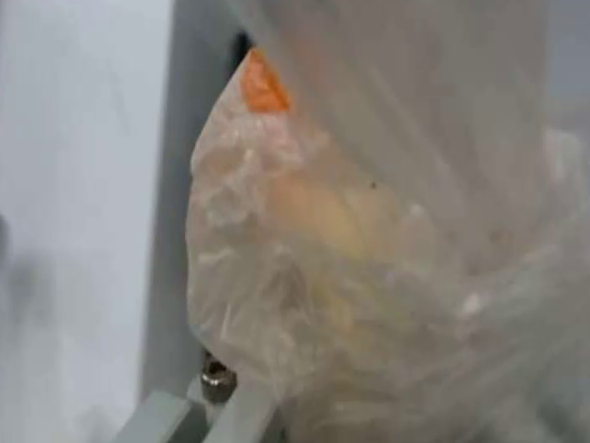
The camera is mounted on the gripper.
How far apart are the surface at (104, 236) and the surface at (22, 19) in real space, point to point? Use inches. 19.0
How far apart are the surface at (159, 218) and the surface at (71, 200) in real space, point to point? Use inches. 9.0
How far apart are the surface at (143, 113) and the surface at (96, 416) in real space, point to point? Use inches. 19.2
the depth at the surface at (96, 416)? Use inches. 33.1
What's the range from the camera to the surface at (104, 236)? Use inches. 34.2
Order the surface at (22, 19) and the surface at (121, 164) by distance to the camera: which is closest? surface at (121, 164)
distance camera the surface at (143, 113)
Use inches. 33.7
